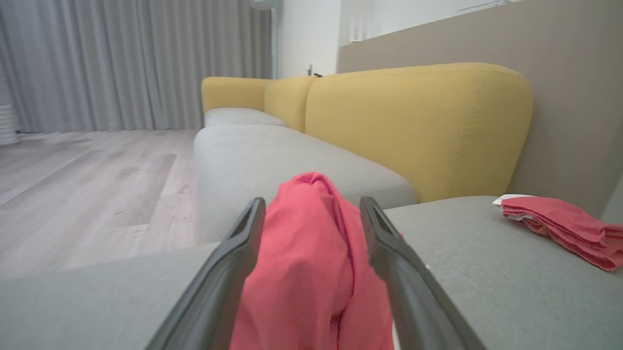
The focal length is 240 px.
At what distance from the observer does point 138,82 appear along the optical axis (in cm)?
280.7

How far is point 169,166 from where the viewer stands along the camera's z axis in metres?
1.718

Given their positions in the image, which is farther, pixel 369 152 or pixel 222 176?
pixel 369 152

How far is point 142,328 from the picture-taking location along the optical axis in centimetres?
18.4

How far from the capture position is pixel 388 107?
842 mm

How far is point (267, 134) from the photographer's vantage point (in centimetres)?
108.6

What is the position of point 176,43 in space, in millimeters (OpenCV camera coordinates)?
(-1639, -1732, 2823)

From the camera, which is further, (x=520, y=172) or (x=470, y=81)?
(x=520, y=172)

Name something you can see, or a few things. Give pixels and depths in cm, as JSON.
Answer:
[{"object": "yellow backrest", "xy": [419, 126], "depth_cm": 72.3}]

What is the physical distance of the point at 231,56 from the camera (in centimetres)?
310.4

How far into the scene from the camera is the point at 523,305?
21.9 cm

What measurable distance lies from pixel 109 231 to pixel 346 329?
116.5cm

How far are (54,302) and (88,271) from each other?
0.053 m

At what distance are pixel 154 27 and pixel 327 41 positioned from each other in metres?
2.262

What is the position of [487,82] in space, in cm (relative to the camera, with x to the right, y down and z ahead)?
(44.8, -26.2, 58.8)

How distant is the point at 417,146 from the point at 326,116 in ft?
2.187

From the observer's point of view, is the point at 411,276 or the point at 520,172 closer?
the point at 411,276

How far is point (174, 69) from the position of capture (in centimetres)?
291.2
